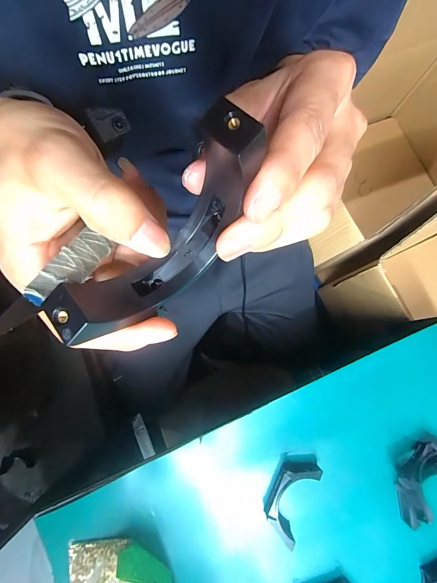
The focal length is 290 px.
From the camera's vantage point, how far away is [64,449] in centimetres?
81.4

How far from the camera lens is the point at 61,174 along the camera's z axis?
0.11 m

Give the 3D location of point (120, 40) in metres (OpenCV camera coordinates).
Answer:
(-0.073, -0.186, 0.214)

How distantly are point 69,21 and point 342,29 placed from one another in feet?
0.75

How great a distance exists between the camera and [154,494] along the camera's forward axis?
0.35 metres

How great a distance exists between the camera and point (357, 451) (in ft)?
1.22

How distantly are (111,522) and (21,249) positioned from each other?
377 millimetres

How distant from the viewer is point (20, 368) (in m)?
0.91

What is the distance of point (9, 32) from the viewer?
194 mm

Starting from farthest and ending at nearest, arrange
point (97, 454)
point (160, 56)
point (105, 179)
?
point (97, 454)
point (160, 56)
point (105, 179)

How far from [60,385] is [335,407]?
80.5cm

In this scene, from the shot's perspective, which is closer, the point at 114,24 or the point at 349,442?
the point at 114,24

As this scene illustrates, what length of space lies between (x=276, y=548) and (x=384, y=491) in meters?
0.15

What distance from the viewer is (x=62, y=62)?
0.22m

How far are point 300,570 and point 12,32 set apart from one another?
580mm

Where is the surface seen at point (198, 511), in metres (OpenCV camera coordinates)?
(-0.024, 0.270, 0.354)

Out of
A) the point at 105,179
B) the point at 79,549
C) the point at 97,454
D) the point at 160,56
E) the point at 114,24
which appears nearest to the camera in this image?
the point at 105,179

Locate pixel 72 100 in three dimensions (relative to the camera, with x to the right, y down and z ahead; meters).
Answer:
(-0.124, -0.162, 0.245)

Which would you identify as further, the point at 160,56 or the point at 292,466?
the point at 292,466

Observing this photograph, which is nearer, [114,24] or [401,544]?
[114,24]

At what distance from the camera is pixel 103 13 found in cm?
19.7

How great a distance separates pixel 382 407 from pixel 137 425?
71.0cm

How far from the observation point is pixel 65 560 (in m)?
0.34
